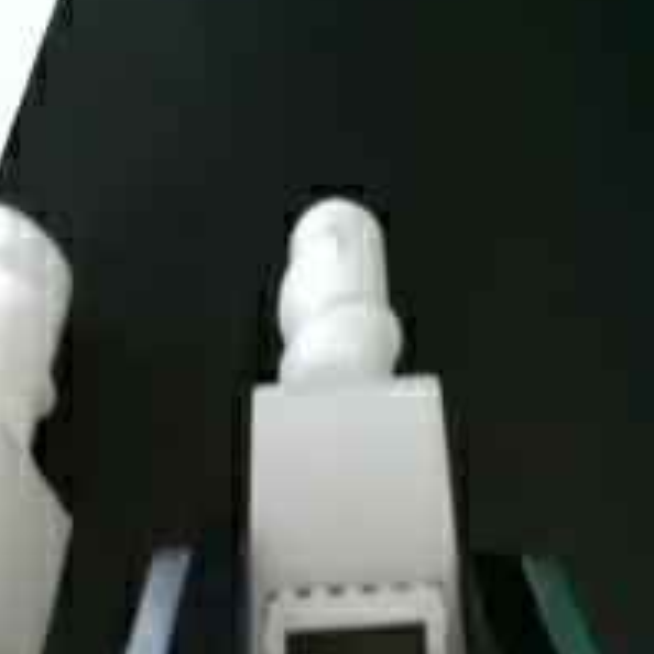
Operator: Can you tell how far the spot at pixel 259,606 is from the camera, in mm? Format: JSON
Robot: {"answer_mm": 74}
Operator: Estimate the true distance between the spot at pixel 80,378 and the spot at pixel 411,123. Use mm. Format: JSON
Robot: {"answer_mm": 91}
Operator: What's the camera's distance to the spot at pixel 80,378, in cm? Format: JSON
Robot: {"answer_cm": 12.0}
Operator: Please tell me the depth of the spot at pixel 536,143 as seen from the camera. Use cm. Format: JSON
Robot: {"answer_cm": 14.1}
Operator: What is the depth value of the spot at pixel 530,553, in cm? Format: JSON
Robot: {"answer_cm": 10.9}
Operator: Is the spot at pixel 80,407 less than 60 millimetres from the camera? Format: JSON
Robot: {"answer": false}
